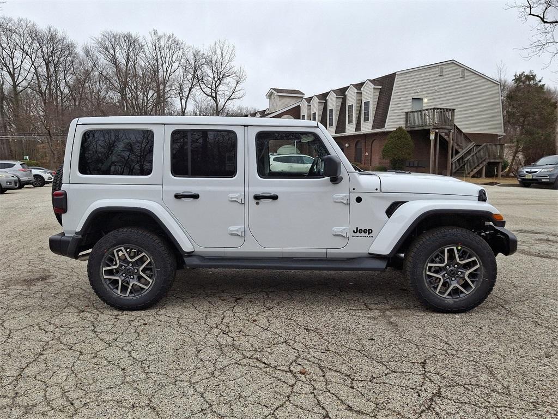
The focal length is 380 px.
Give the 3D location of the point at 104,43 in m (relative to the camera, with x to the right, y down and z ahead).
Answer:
(-20.31, -19.24, 44.66)

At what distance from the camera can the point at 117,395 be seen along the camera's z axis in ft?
8.34

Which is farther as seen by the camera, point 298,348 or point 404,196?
point 404,196

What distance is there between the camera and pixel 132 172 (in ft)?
13.1

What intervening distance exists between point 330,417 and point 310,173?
2.29 metres

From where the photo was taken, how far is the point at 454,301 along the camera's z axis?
3828 millimetres

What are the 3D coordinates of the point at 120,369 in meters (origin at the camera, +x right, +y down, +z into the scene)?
(-1.18, 1.19, 2.86)

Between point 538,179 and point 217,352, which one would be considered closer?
point 217,352

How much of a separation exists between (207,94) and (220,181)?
41129mm

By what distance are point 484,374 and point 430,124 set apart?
25962mm

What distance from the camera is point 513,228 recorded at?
8.48m

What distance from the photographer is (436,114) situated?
26.3m

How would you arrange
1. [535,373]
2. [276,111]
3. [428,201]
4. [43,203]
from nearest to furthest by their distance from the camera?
[535,373] < [428,201] < [43,203] < [276,111]

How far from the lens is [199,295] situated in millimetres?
4445

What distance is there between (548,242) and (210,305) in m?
6.54

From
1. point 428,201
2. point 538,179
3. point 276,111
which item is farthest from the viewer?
point 276,111

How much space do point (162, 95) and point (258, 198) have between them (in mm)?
41780

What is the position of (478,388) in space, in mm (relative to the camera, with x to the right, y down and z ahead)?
(1363, 1225, 2627)

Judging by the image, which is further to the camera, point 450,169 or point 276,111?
point 276,111

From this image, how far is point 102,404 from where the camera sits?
2457mm

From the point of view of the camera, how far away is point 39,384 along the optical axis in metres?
2.66

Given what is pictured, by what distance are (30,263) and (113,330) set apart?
3298mm

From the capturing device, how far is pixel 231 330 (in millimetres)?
3510
